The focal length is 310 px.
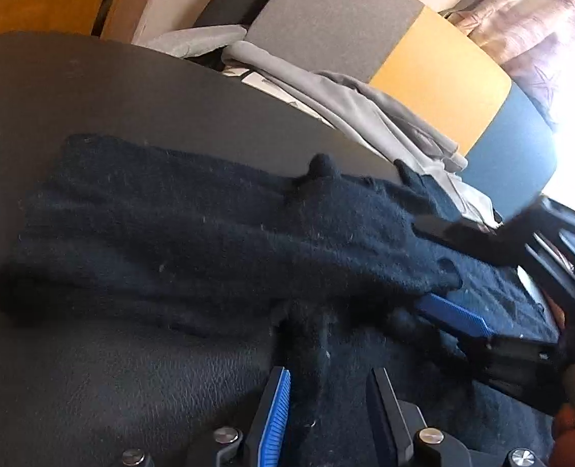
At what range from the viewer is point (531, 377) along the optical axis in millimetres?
123

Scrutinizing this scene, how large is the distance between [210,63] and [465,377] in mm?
797

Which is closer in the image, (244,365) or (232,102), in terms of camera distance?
(244,365)

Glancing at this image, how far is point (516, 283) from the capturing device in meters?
0.326

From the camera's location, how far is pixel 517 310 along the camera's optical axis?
10.67 inches

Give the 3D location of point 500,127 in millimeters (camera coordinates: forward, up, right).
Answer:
(794, 376, 649)

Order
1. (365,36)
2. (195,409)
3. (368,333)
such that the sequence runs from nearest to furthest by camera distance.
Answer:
(195,409), (368,333), (365,36)

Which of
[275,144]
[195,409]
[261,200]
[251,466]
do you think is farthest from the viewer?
[275,144]

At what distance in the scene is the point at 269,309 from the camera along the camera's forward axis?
0.136 m

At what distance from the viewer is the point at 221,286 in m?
0.129

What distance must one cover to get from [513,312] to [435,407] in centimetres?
20.0

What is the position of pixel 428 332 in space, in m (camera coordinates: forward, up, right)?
(0.171, -0.059, 0.086)

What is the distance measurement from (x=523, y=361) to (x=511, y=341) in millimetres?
16

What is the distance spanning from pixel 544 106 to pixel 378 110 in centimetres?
67.1

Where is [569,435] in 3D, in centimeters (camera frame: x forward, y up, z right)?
(6.5, -7.4, 11.0)

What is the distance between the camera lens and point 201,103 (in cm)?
27.5

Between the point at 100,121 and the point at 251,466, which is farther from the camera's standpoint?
the point at 100,121

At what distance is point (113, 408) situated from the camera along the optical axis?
0.083m

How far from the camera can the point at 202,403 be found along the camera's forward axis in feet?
0.325

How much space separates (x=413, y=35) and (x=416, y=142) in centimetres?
33.9

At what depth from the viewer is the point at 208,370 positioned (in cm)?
11.0

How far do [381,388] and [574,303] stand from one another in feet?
0.356

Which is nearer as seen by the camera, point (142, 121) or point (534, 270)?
point (534, 270)
